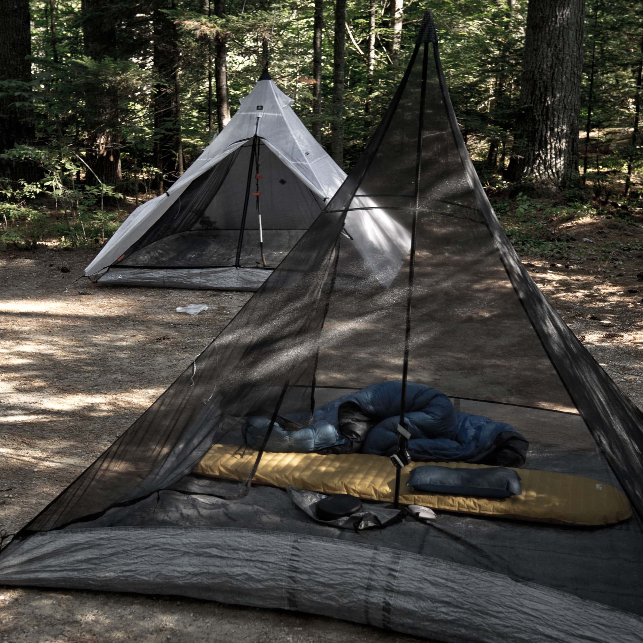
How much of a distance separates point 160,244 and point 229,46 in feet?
11.8

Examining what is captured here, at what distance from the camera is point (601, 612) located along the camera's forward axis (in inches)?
103

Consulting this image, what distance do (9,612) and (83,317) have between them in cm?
515

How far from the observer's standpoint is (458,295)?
10.6 ft

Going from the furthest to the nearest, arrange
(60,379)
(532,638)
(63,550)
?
(60,379)
(63,550)
(532,638)

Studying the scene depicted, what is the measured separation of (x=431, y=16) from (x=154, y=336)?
4627 millimetres

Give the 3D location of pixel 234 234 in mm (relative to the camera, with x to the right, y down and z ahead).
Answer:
(-1122, -1109, 9231)

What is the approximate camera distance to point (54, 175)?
34.3 feet

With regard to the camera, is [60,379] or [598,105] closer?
[60,379]

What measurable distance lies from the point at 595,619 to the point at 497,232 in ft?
5.40

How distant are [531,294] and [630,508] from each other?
100 centimetres

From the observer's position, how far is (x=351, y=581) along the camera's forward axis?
279 cm

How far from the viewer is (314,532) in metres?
3.05

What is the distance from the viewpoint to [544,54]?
424 inches

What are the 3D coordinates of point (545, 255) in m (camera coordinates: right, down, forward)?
(2.90, -0.85, 9.35)

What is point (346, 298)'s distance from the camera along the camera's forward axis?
3358 mm

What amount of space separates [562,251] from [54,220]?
788 cm

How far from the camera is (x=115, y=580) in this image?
2.93 metres

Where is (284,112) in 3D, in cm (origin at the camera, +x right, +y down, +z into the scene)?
(-46, -257, 896)

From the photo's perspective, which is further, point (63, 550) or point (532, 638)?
point (63, 550)

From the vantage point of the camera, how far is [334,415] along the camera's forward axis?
3.67m

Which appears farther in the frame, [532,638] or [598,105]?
[598,105]

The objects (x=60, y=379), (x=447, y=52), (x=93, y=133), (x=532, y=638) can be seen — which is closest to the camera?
(x=532, y=638)
